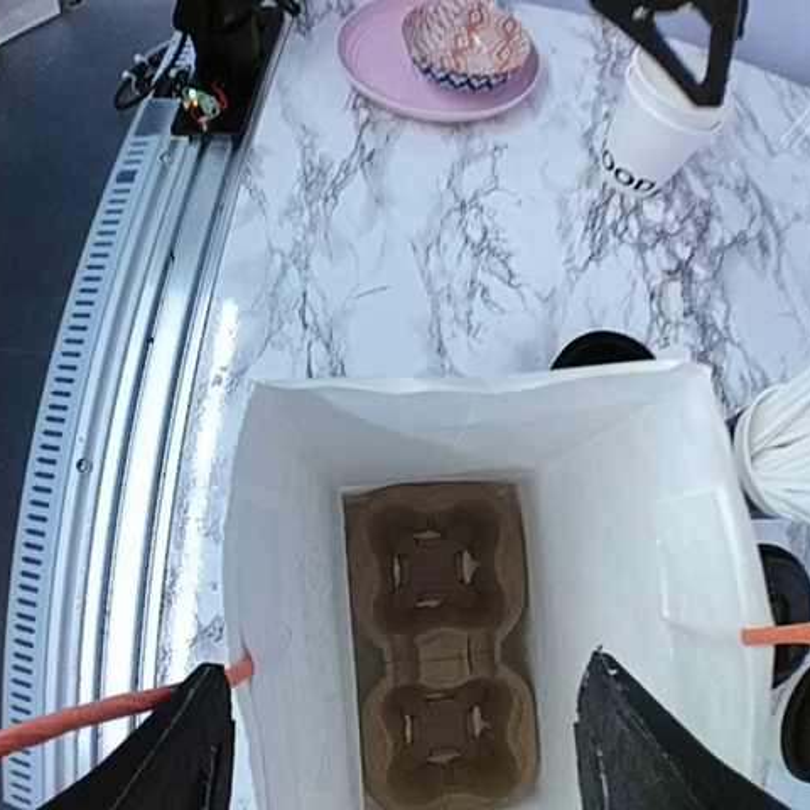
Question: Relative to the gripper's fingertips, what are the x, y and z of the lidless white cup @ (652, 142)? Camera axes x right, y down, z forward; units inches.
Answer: (7.8, -10.1, 12.1)

